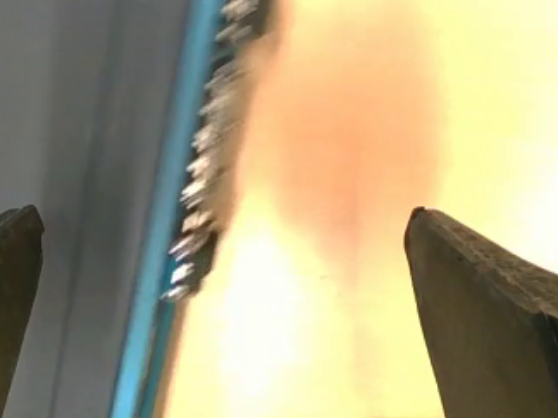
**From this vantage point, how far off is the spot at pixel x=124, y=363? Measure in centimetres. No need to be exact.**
19

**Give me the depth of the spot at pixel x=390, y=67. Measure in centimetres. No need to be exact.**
18

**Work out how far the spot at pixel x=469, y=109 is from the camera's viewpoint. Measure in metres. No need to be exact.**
0.18

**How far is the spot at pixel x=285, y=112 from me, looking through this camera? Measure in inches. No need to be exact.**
7

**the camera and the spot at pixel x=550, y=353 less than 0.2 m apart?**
yes

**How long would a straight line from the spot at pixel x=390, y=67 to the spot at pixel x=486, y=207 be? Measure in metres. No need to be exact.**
0.05

